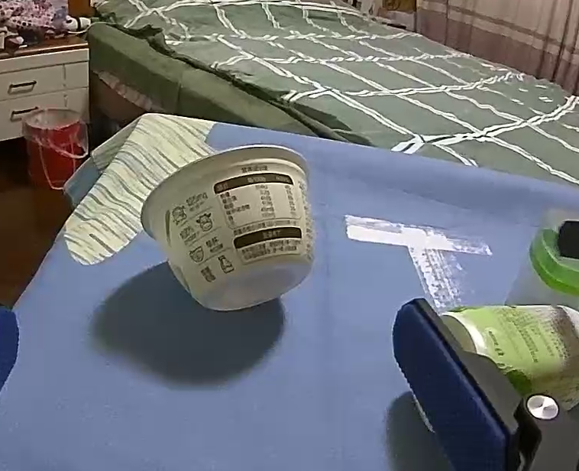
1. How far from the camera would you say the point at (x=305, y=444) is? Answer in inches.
Its depth is about 7.5 in.
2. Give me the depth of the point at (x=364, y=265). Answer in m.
I'd estimate 0.304 m.
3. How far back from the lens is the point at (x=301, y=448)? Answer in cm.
Roughly 18.8 cm.
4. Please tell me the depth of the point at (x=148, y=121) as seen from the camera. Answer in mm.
Roughly 377 mm.
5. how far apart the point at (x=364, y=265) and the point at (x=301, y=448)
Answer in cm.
Estimated: 14.2 cm.
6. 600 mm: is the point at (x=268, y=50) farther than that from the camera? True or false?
true
